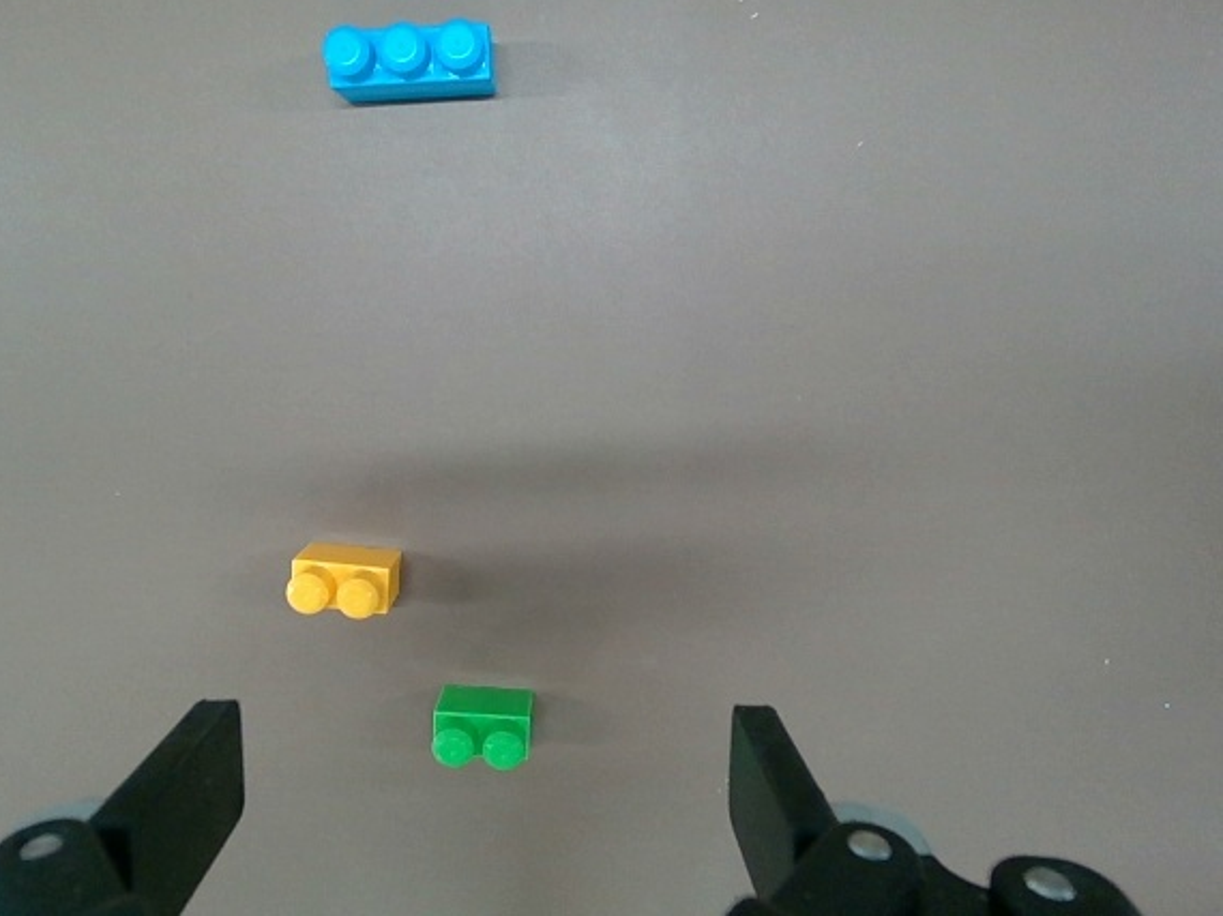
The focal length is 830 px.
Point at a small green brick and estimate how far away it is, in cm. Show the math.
Pixel: (477, 721)
Endpoints: (433, 724), (529, 730)
Size in pixels = √((529 - 433)² + (730 - 724)²) = 96 px
Physical size ≈ 6.2 cm
Depth = focal length × physical size / size in pixels = 830 × 6.2 / 96 = 53.6 cm
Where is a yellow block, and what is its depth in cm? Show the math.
Pixel: (348, 578)
Endpoints: (291, 576), (398, 585)
Size in pixels = √((398 - 291)² + (585 - 576)²) = 107 px
Physical size ≈ 6.5 cm
Depth = focal length × physical size / size in pixels = 830 × 6.5 / 107 = 50.4 cm
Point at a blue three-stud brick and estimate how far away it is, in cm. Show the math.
Pixel: (400, 63)
Endpoints: (328, 66), (492, 57)
Size in pixels = √((492 - 328)² + (66 - 57)²) = 164 px
Physical size ≈ 9.2 cm
Depth = focal length × physical size / size in pixels = 830 × 9.2 / 164 = 46.6 cm
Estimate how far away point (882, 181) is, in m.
0.511
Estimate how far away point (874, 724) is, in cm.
56.5
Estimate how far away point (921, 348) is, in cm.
52.6
